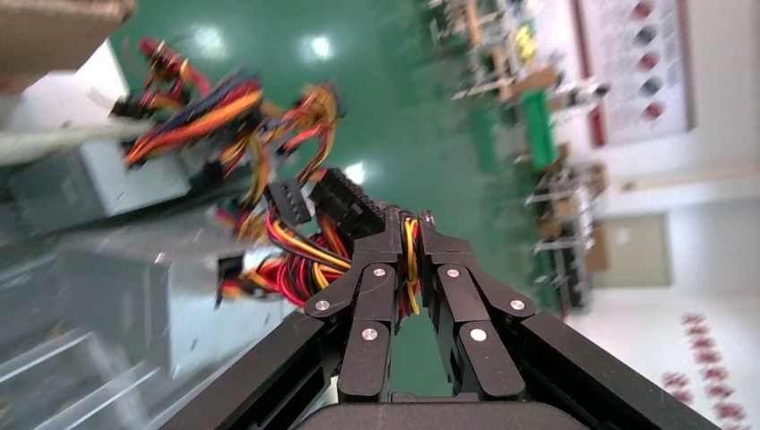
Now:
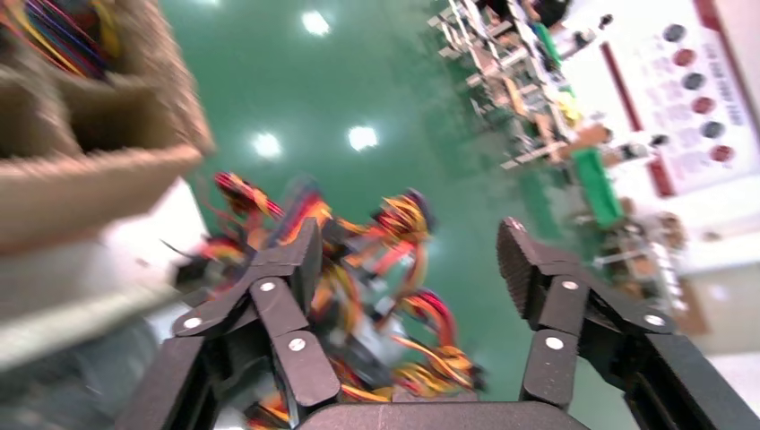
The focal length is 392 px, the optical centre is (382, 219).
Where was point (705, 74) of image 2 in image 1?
[658, 29]
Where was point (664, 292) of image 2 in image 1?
[578, 232]
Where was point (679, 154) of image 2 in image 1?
[619, 106]
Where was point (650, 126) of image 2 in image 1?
[598, 75]
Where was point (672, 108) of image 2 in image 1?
[622, 60]
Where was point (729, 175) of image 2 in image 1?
[657, 131]
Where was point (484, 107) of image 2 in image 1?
[441, 32]
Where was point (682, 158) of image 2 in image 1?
[620, 110]
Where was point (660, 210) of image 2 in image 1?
[590, 158]
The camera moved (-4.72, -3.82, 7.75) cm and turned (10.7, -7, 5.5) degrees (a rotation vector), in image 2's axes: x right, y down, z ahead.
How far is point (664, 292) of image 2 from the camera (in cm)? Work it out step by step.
Same point in image 1: (578, 232)
Lens distortion: small
Without the rotation = (578, 232) rotated by (-10.7, 7, -5.5) degrees = (651, 287)
Disparity in x = 651 − 664 = -13 px
Pixels from centre = 651 − 382 = 269 px
Depth = (focal length × move right − pixels from centre × move ahead) ÷ disparity = (392 × (-4.72) − 269 × 7.75) ÷ (-13) = (-1850.24 − 2084.75) ÷ (-13) = -3934.99 ÷ (-13) = 302.7 cm
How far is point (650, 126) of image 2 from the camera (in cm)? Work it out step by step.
Same point in image 1: (598, 75)
Lens distortion: small
Without the rotation = (598, 75) rotated by (-10.7, 7, -5.5) degrees = (638, 124)
Disparity in x = 638 − 650 = -12 px
Pixels from centre = 638 − 382 = 256 px
Depth = (focal length × move right − pixels from centre × move ahead) ÷ disparity = (392 × (-4.72) − 256 × 7.75) ÷ (-12) = (-1850.24 − 1984) ÷ (-12) = -3834.24 ÷ (-12) = 319.5 cm
